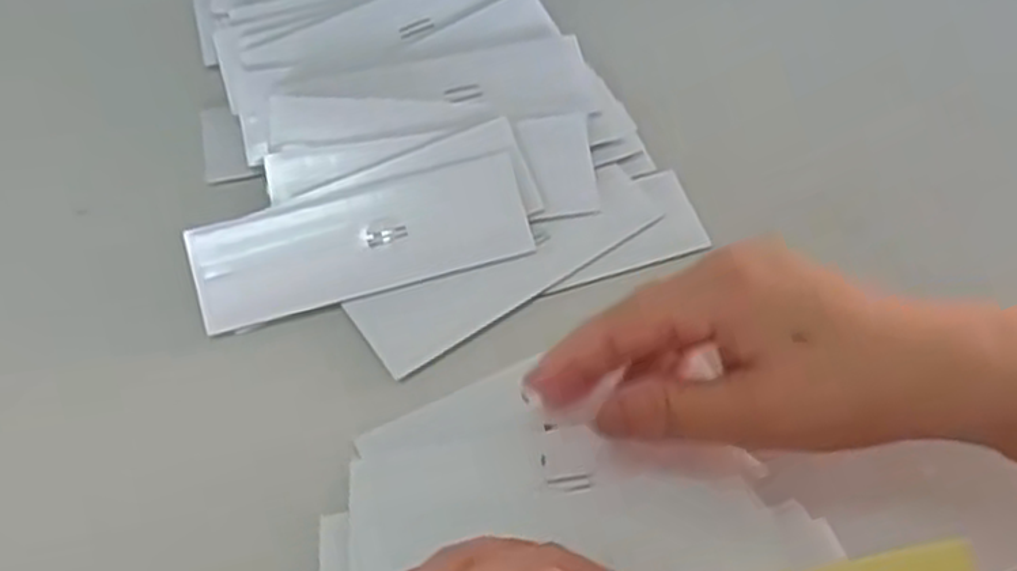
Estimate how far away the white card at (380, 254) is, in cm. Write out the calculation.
Edge pixels: (194, 285), (521, 198)
Real size ≈ 13.9 cm
Size in pixels = √((521 − 194)² + (285 − 198)²) = 338 px
Focal length ≈ 1000 px
Distance from the camera = focal length × real size / size in pixels = 1000 × 13.9 / 338 = 41.1 cm
